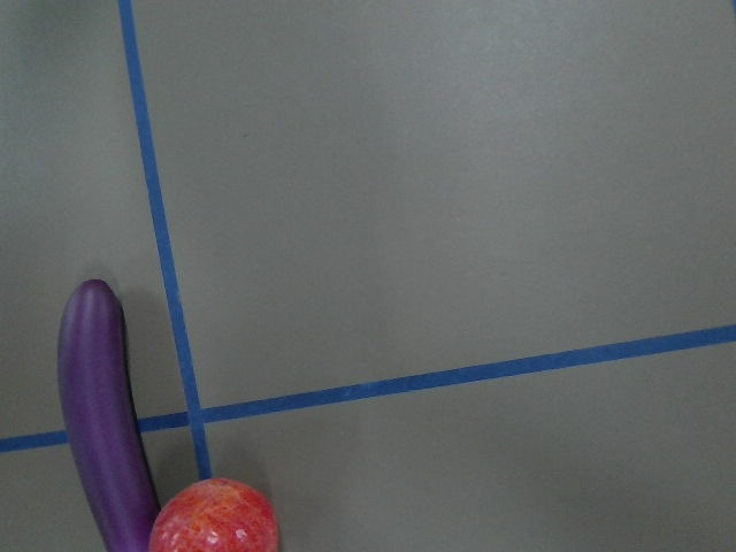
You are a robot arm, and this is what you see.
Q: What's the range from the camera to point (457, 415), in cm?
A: 34.6 centimetres.
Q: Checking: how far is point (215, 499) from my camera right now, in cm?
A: 31.5 centimetres.
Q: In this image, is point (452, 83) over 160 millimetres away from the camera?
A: Yep.
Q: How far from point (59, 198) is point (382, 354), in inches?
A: 10.5 inches.
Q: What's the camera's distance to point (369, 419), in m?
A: 0.354 metres.
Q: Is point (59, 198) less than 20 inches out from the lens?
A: Yep.
